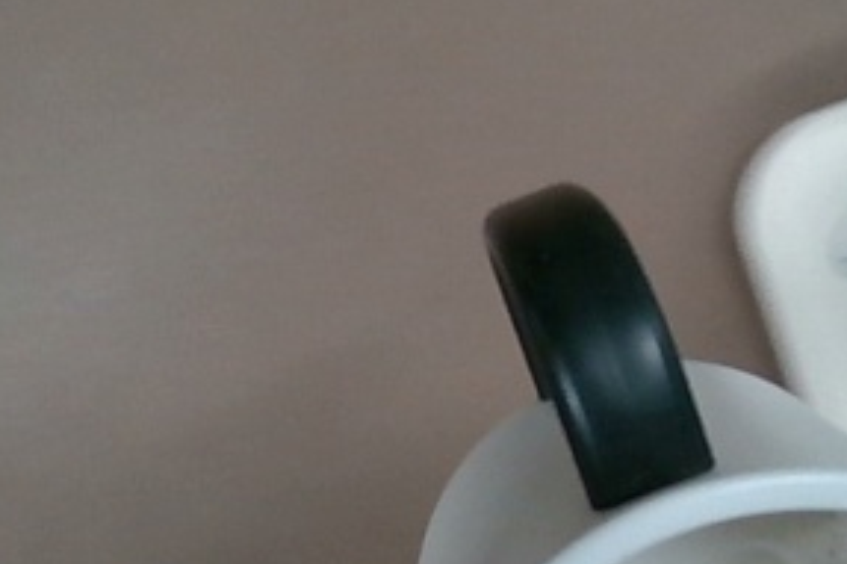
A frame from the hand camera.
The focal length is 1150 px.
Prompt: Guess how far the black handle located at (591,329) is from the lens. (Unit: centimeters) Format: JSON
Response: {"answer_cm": 13.0}

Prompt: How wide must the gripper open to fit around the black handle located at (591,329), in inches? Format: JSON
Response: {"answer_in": 0.6}

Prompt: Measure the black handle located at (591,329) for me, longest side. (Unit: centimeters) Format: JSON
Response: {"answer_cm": 3.8}

